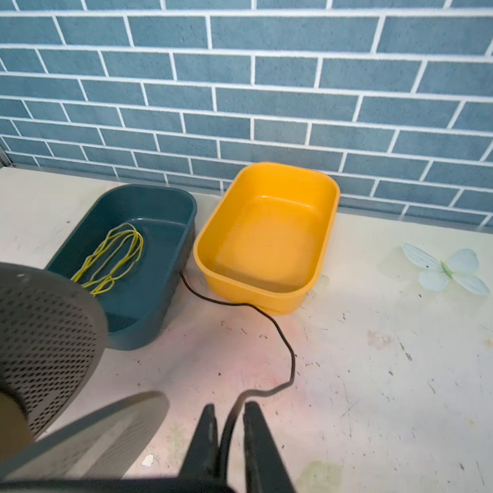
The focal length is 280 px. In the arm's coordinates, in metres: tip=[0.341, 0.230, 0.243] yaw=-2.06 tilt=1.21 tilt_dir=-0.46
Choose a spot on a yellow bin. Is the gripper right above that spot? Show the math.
Yellow bin: pixel (260, 245)
Spot straight below the gripper: (244, 488)
Error right in the picture: about 0.042 m
Error up in the picture: about 0.287 m
Picture right, in the arm's axes = (cos(yaw), sin(yaw)) = (cos(-2.06), sin(-2.06)) = (-0.470, -0.883)
Picture up, in the arm's axes = (-sin(yaw), cos(yaw)) = (0.883, -0.470)
Move = error right * picture right + error up * picture up = 0.042 * (-0.470, -0.883) + 0.287 * (0.883, -0.470) = (0.234, -0.172) m
Target = tip + move = (0.341, 0.230) + (0.234, -0.172) = (0.575, 0.058) m
Length of the move = sqrt(0.234^2 + (-0.172)^2) = 0.290 m
Lined up (within 0.02 m)? 0.290 >= 0.02, so no
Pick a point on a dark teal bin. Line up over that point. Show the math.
Dark teal bin: pixel (159, 209)
Spot straight below the gripper: (244, 488)
Error right in the picture: about -0.126 m
Error up in the picture: about 0.353 m
Picture right, in the arm's axes = (cos(yaw), sin(yaw)) = (cos(-2.06), sin(-2.06)) = (-0.470, -0.883)
Picture up, in the arm's axes = (-sin(yaw), cos(yaw)) = (0.883, -0.470)
Move = error right * picture right + error up * picture up = -0.126 * (-0.470, -0.883) + 0.353 * (0.883, -0.470) = (0.371, -0.055) m
Target = tip + move = (0.341, 0.230) + (0.371, -0.055) = (0.712, 0.175) m
Length of the move = sqrt(0.371^2 + (-0.055)^2) = 0.375 m
Lined up before the move (within 0.02 m)? 0.375 >= 0.02, so no
